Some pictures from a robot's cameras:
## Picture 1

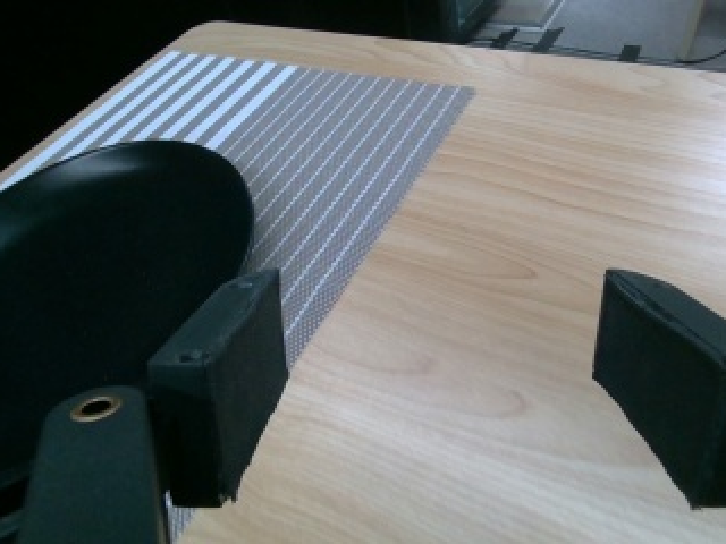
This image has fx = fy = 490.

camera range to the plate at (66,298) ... 29.0 cm
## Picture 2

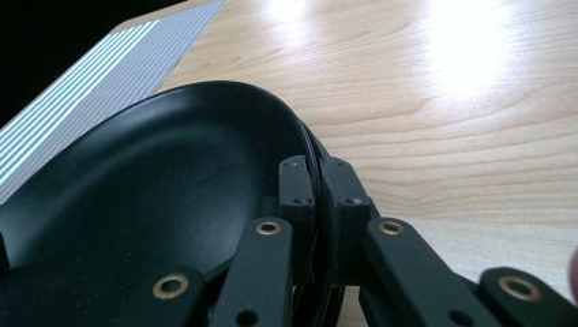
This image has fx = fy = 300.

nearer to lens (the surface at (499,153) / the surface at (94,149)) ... The surface at (499,153)
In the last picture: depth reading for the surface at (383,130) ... 18.1 cm
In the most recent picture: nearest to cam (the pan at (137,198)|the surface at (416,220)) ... The surface at (416,220)
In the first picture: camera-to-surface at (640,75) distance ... 29.7 cm
